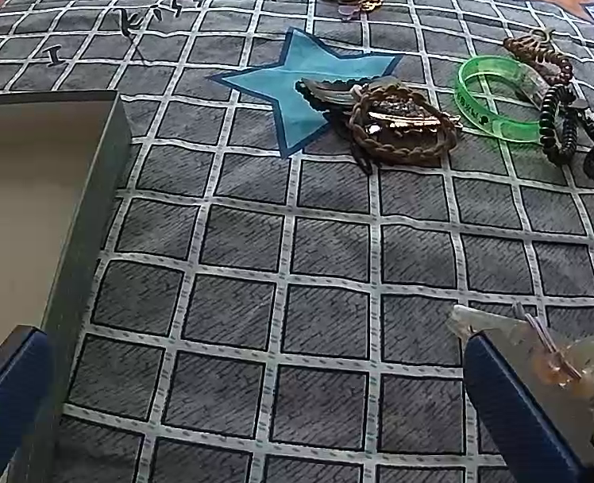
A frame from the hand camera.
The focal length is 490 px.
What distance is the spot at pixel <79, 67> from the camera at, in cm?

It's 31.0 cm away.

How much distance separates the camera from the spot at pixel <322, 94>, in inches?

Approximately 10.8 in.

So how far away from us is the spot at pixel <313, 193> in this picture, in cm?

The depth is 25.2 cm.

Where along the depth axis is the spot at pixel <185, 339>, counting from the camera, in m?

Somewhere near 0.203 m.

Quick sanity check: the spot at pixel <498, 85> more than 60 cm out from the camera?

no

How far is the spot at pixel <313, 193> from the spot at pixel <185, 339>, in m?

approx 0.100 m

